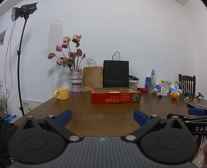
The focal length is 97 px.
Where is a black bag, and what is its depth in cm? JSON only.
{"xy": [116, 73], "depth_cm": 95.1}
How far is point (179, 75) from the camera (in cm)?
100.1
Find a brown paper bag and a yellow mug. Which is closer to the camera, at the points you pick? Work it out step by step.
Brown paper bag: at (92, 79), depth ~ 99.4 cm
Yellow mug: at (62, 93), depth ~ 66.7 cm
Comparison: 66.7 < 99.4
Closer: yellow mug
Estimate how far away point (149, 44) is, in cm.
102.6
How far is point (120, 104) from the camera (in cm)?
59.1
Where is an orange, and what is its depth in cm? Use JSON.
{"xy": [174, 96], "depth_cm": 63.9}
